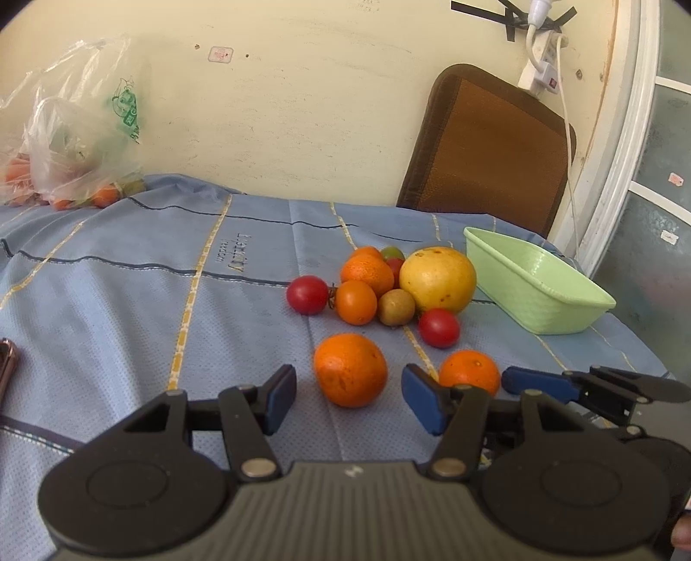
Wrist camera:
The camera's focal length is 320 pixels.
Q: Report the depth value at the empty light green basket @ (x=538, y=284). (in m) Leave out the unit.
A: 0.25
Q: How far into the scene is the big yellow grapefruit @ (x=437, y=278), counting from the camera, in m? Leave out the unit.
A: 0.23
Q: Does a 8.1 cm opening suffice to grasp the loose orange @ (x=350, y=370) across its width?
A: yes
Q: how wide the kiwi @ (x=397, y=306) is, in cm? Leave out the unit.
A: 3
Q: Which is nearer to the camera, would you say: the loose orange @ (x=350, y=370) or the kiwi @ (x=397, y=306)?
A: loose orange
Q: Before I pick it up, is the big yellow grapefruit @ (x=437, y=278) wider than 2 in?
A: yes
